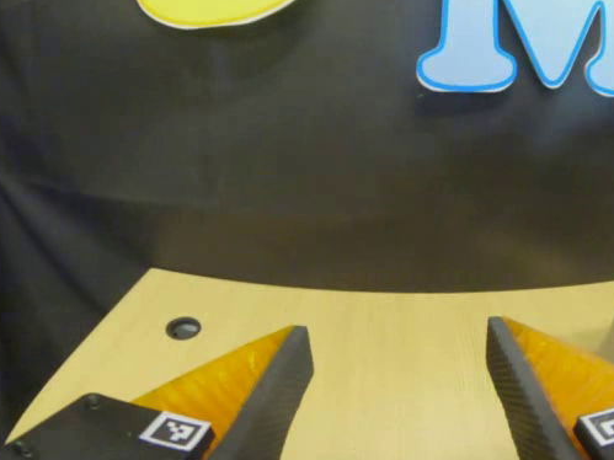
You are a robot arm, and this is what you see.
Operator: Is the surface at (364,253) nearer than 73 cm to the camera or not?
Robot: Yep.
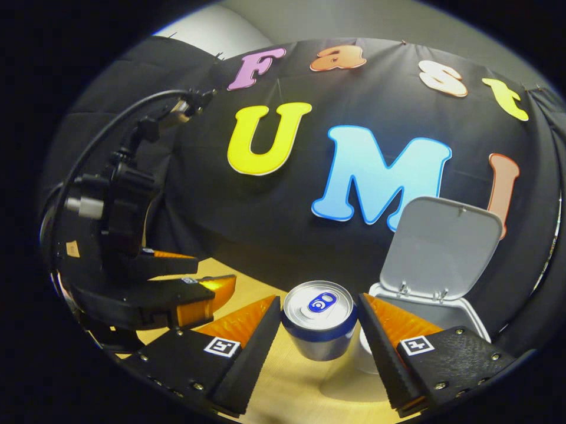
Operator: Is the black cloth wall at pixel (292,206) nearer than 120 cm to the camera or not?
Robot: Yep.
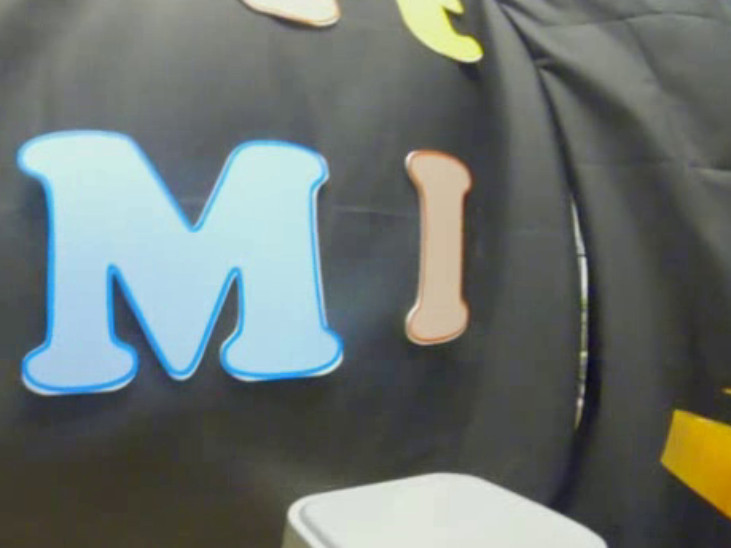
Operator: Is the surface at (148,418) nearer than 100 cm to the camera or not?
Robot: Yep.
